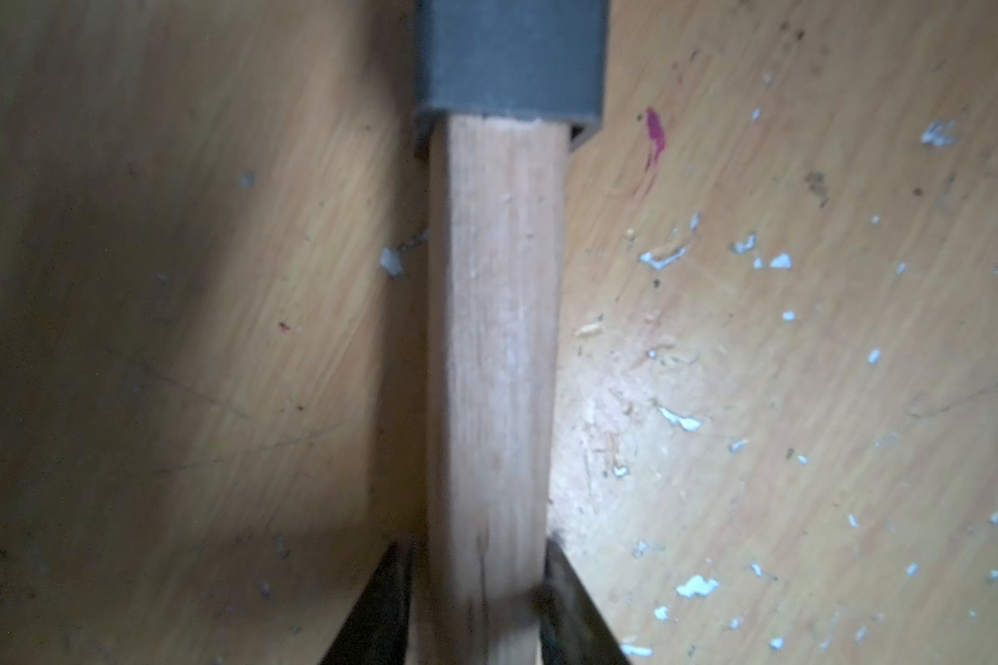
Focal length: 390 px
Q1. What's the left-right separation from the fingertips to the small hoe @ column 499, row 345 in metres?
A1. right by 0.007 meters

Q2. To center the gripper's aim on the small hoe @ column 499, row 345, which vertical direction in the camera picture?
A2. up

